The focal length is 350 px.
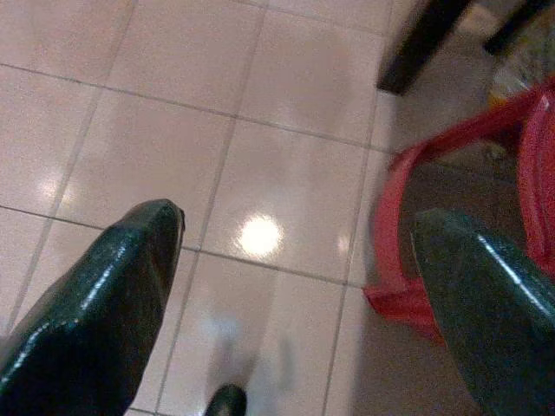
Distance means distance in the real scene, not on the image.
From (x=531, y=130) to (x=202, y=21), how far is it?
724 millimetres

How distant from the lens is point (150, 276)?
0.075m

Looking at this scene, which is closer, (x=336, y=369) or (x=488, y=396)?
(x=488, y=396)

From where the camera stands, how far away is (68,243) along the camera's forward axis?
2.216 ft

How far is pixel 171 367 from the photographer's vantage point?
63.4cm

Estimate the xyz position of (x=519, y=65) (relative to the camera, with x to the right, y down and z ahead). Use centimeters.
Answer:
(51.1, -29.2, 73.7)

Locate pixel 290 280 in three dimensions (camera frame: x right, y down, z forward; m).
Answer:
(0.026, 0.149, 0.689)

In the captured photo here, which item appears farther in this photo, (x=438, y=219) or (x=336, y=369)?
(x=336, y=369)

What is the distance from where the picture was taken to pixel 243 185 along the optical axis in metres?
0.728

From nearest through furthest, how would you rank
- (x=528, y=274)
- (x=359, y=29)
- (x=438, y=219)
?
(x=528, y=274) → (x=438, y=219) → (x=359, y=29)

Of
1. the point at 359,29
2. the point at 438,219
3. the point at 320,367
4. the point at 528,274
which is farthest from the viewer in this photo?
the point at 359,29

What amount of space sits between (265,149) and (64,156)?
41.4cm

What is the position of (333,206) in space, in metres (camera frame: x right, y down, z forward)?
(0.117, 0.005, 0.734)

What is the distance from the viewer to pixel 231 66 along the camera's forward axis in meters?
0.796

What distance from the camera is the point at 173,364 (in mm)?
635

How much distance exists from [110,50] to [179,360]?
2.217 feet

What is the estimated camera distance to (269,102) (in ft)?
2.559

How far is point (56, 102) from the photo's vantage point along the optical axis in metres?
0.748

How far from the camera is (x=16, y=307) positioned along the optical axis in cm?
64.5

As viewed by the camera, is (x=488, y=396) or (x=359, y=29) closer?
(x=488, y=396)

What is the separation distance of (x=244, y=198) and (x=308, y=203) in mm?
133

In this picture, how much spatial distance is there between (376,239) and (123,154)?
0.531 metres

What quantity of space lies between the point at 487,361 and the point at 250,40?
85.9 centimetres
